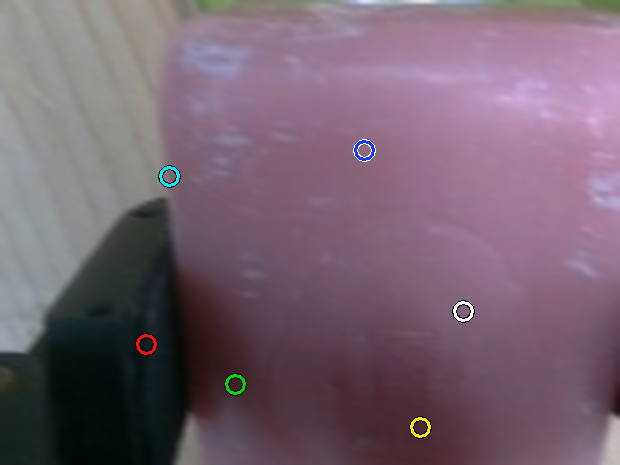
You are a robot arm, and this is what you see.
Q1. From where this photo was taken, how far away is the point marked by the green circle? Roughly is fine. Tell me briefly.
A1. Approximately 3 inches.

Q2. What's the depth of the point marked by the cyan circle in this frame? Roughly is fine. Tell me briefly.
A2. About 3 inches.

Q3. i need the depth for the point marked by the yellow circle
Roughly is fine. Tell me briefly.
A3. 3 inches, roughly.

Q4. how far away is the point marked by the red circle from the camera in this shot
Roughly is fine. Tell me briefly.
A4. The depth is 3 inches.

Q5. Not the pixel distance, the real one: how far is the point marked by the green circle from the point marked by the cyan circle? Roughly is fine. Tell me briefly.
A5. I'd say 1 inch.

